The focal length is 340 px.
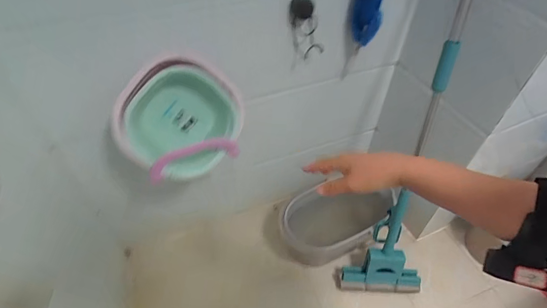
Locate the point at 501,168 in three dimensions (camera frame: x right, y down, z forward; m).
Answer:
(0.848, 0.053, 1.251)

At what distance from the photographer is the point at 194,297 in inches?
41.21

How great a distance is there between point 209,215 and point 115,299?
370mm

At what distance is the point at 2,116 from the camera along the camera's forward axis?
798 millimetres

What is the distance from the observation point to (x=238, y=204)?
1.23 metres

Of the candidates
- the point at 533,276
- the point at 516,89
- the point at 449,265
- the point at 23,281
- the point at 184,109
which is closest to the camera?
the point at 533,276

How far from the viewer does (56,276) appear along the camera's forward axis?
3.207ft

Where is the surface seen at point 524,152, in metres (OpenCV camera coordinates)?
(0.903, -0.004, 1.209)

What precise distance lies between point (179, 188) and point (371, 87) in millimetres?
725

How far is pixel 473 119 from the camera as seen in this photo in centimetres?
109.3

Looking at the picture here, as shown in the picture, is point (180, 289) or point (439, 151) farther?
point (439, 151)

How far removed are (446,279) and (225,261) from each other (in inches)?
29.93

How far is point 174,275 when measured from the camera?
1.05 metres

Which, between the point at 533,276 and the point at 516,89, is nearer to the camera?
the point at 533,276

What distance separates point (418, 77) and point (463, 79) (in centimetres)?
30.0

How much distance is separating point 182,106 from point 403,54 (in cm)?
73.9

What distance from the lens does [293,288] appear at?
1111 millimetres

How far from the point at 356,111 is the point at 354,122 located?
0.152ft

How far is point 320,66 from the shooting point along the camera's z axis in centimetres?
95.3

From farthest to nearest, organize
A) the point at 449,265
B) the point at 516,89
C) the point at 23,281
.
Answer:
the point at 449,265 > the point at 516,89 > the point at 23,281

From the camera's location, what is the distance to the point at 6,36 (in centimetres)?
71.0

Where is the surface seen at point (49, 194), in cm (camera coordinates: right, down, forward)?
(-62.1, 11.1, 93.0)
